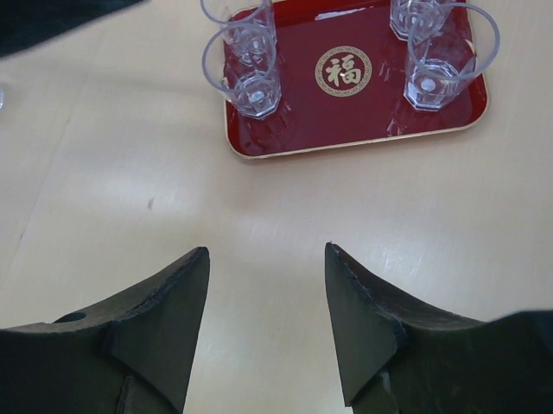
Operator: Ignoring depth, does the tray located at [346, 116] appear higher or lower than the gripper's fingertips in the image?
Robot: higher
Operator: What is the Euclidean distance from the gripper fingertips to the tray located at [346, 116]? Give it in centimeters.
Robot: 21.9
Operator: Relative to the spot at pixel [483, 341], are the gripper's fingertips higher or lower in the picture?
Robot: higher
